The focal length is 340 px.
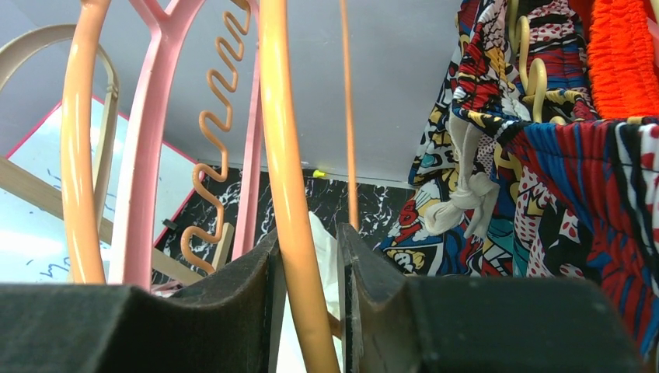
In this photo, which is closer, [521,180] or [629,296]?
[629,296]

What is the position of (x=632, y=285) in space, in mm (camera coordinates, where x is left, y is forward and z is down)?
(-80, 88, 25)

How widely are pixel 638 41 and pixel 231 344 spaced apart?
0.932 feet

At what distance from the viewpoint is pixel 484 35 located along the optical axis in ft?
0.613

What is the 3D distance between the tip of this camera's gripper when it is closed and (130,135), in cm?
9.8

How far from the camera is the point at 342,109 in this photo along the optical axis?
566 millimetres

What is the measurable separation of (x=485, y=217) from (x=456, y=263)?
19.0 centimetres

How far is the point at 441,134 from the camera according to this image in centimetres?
49.9

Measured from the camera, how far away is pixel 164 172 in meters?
0.712

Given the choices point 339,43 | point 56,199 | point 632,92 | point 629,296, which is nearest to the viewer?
point 629,296

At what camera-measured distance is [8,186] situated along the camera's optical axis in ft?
1.068

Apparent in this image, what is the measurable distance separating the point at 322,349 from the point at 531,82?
19.1 cm

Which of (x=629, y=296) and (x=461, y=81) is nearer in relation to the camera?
(x=629, y=296)

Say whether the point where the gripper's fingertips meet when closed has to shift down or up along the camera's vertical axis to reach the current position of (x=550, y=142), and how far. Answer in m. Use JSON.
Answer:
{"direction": "up", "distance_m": 0.032}

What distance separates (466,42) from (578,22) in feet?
0.327

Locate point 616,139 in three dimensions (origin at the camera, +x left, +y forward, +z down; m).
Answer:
(-0.072, 0.083, -0.013)

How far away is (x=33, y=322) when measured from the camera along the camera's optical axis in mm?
31

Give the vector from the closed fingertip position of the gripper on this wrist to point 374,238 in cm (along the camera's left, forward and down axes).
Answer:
(-8.5, 44.1, 6.7)

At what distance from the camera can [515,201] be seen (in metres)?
0.235

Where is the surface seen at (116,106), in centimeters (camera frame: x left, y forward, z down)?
(24.5, 38.2, -9.5)

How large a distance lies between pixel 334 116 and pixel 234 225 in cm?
30.7

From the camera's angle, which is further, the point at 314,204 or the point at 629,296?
the point at 314,204

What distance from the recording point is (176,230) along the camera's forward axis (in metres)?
0.721

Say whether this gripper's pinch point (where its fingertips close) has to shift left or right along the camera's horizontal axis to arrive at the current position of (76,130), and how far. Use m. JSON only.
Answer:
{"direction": "left", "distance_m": 0.099}

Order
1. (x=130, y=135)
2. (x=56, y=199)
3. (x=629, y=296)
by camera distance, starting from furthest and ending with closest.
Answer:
(x=56, y=199)
(x=130, y=135)
(x=629, y=296)

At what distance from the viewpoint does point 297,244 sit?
0.337 ft

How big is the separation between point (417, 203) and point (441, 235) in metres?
0.088
